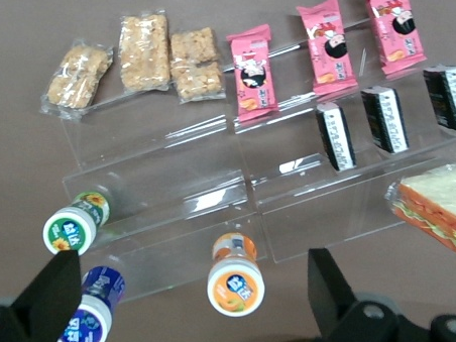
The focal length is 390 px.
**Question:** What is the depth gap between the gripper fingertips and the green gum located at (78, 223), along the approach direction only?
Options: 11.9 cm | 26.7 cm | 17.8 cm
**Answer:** 26.7 cm

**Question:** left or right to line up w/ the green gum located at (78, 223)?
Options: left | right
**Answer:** left

